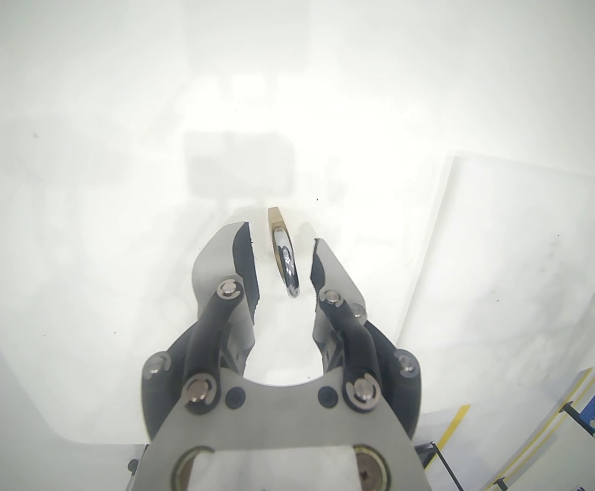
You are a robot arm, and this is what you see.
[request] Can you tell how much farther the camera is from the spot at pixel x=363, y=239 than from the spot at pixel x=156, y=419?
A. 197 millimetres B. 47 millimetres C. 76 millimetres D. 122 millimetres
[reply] D
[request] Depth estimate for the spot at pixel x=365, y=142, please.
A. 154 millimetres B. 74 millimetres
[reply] A
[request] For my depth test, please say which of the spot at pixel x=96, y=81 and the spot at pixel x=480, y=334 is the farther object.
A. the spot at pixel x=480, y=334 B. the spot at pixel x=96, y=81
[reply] A
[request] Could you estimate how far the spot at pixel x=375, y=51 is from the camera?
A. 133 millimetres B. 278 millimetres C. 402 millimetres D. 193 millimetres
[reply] A
